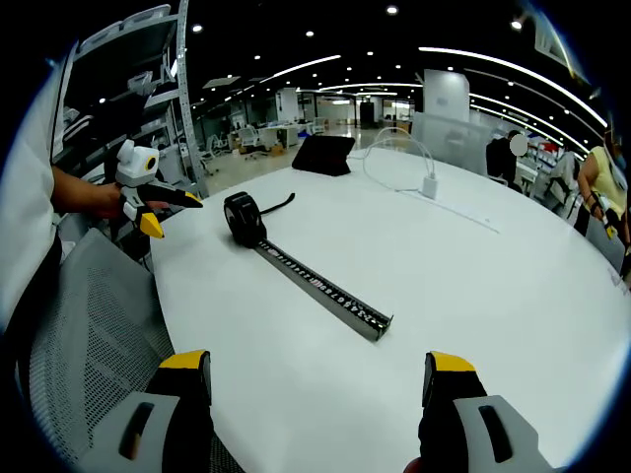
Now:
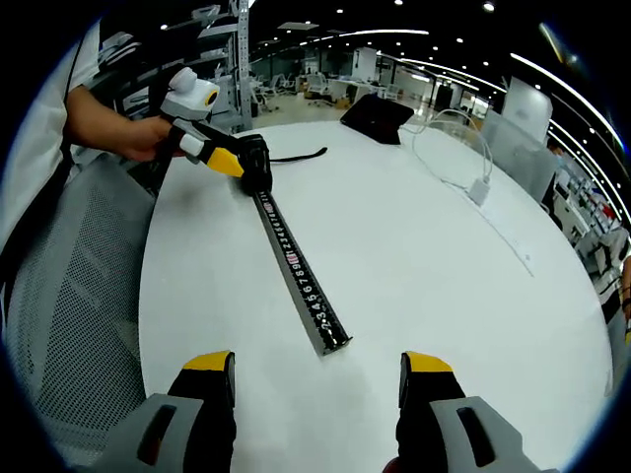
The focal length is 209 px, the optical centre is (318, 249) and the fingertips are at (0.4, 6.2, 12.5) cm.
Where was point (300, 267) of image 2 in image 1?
[326, 287]
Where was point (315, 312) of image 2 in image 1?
[356, 313]
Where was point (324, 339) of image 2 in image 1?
[374, 328]
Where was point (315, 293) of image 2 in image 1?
[348, 300]
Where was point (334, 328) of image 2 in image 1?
[375, 317]
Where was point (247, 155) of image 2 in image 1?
[241, 211]
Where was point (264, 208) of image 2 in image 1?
[270, 254]
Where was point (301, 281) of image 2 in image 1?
[332, 296]
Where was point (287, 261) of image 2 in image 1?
[314, 286]
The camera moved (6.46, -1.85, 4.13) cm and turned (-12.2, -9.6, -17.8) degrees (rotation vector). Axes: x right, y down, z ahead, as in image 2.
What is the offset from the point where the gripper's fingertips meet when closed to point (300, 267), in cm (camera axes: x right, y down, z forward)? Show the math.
In image 1: (326, 287)
Lens distortion: small
With the camera's turn undone = (326, 287) rotated by (12.2, 9.6, 17.8) degrees = (356, 249)
Shift in x = 356 − 300 = 56 px
Pixels from centre = 356 − 318 = 38 px
Depth = (focal length × move right − pixels from centre × move ahead) / shift = (209 × 6.46 − 38 × 4.13) / 56 = (1350.14 − 156.94) / 56 = 1193.2 / 56 = 21.3 cm
Right of the camera = (x − centre x) × depth / focal length = (300 − 318) × 21.3 / 209 = -1.8 cm
Down from the camera = (y − centre y) × depth / focal length = (267 − 249) × 21.3 / 209 = 1.8 cm
From the fingertips = (right, down, depth) − fingertips = (-1.8, 1.8, 21.3) − (0.4, 6.2, 12.5) = (-2.2, -4.4, 8.8) cm
If I closed now, would that point be between the fingertips? no
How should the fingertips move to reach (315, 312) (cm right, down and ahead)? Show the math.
In image 1: (356, 313)
Lens distortion: small
With the camera's turn undone = (356, 313) rotated by (12.2, 9.6, 17.8) degrees = (376, 282)
Shift in x = 376 − 315 = 61 px
Pixels from centre = 376 − 318 = 58 px
Depth = (focal length × move right − pixels from centre × move ahead) / shift = (209 × 6.46 − 58 × 4.13) / 61 = (1350.14 − 239.54) / 61 = 1110.6 / 61 = 18.2 cm
Right of the camera ≈ -0.3 cm
Down from the camera ≈ 5.7 cm
From the fingertips = (right, down, depth) − fingertips = (-0.3, 5.7, 18.2) − (0.4, 6.2, 12.5) = (-0.7, -0.5, 5.7) cm
If I closed now, would that point be between the fingertips? no
